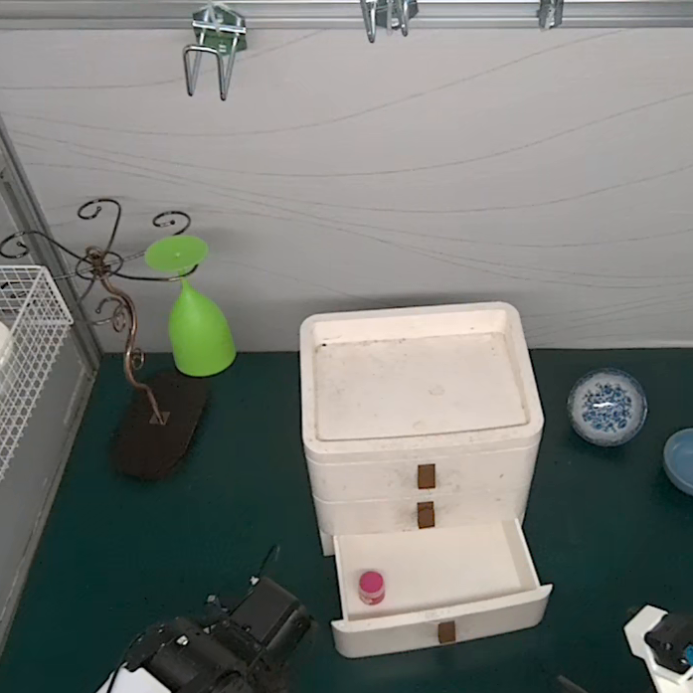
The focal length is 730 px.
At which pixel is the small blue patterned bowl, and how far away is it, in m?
(608, 408), 1.143 m
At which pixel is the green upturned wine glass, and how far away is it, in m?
(200, 342), 0.945 m
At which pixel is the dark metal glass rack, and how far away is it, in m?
(147, 442), 1.101 m
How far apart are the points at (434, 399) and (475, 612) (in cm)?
25.9
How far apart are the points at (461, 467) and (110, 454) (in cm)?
56.6
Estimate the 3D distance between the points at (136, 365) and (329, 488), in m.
0.379
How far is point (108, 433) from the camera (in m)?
1.120
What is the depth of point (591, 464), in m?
1.101
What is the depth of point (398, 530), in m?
0.925
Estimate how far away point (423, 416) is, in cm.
84.2
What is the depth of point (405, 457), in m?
0.807
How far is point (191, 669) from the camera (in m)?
0.551
